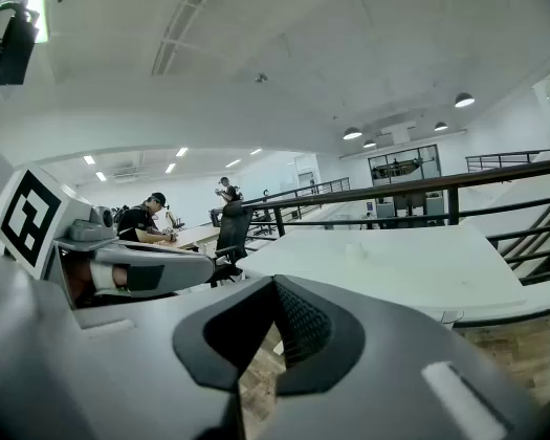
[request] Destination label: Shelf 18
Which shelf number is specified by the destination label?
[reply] The destination label specifies shelf 18.
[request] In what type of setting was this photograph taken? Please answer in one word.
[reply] Office
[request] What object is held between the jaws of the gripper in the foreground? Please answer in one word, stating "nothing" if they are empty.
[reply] Nothing
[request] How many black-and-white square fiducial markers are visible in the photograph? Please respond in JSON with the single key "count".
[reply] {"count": 1}
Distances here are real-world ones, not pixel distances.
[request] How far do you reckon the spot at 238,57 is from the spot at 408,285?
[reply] 3.36 meters
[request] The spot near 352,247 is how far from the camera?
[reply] 0.64 meters
